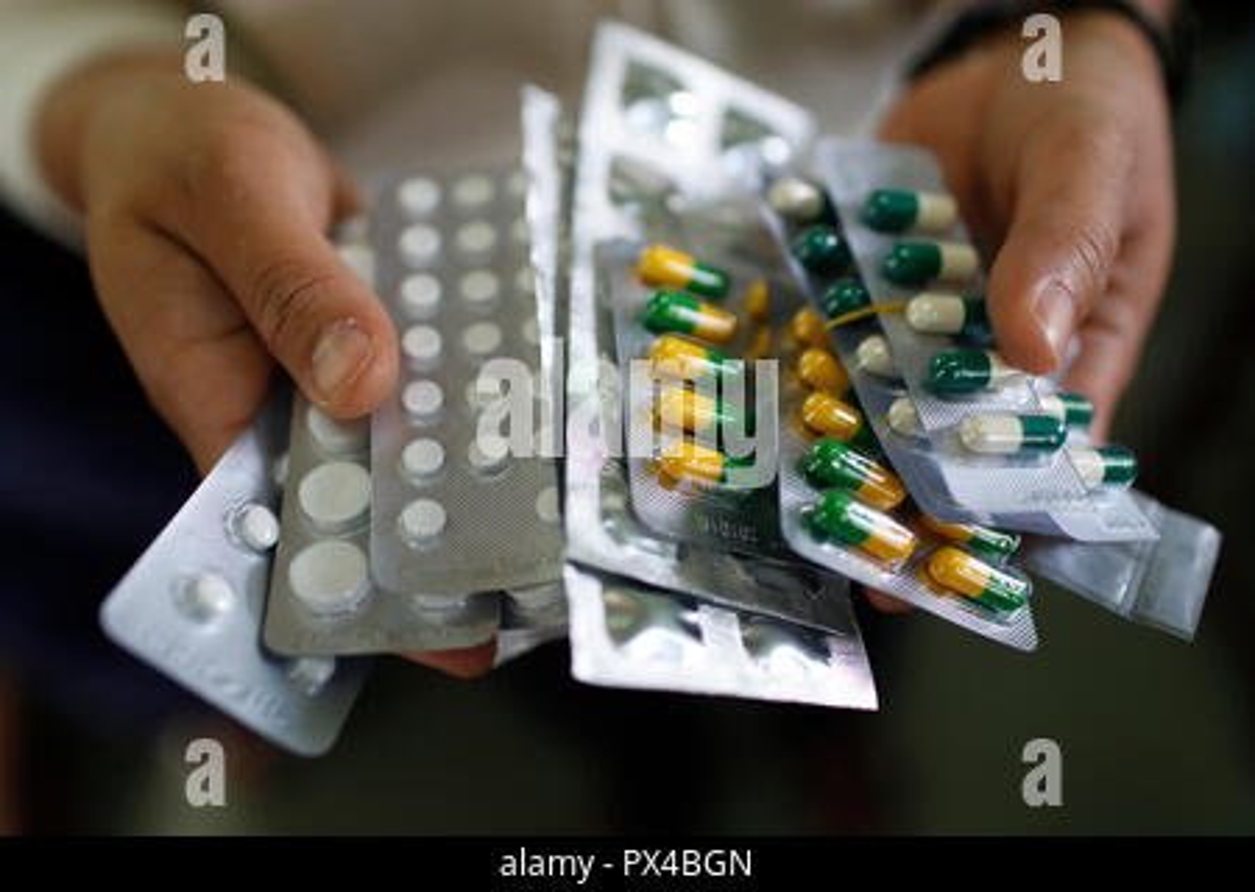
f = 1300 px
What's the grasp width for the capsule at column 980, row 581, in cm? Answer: Somewhere near 0.7 cm.
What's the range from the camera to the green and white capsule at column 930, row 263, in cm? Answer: Looks like 26.2 cm.
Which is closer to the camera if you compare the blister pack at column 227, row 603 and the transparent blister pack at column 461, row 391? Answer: The blister pack is closer.
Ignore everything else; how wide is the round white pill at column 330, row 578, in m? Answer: That'd be about 0.014 m.
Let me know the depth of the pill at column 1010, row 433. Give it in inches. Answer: I'd estimate 9.4 in.
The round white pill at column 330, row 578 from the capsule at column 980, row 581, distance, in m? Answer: approx 0.118 m
